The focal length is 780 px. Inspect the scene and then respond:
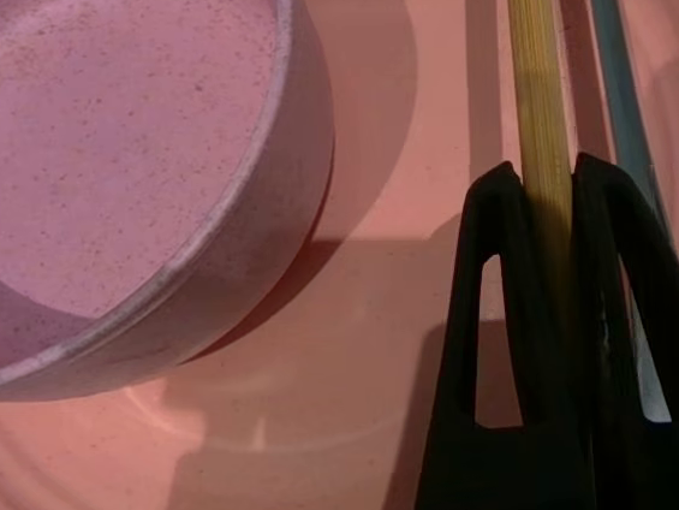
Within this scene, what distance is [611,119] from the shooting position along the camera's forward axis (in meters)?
0.16

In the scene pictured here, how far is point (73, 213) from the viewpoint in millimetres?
188

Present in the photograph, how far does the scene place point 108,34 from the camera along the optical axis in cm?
19.7

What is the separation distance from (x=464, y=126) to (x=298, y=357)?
0.06m

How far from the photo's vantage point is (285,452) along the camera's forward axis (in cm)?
16.8

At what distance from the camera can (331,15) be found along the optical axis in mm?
189

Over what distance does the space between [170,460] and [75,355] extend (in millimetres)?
53

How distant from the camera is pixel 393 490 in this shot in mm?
160

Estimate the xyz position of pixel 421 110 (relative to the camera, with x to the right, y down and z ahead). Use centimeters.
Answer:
(1.9, -3.3, 18.0)

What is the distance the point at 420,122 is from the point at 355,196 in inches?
0.89

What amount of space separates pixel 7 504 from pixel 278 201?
86 mm

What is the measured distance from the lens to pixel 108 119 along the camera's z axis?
192 mm

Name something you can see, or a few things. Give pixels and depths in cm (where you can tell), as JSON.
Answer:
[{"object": "bowl", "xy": [7, 93], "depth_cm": 19.9}, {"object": "plate", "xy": [403, 347], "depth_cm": 16.8}, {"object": "chopstick", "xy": [529, 10]}]

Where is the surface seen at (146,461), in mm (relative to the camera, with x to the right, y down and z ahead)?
(-39, 42, 175)

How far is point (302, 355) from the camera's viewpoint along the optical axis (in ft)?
0.57
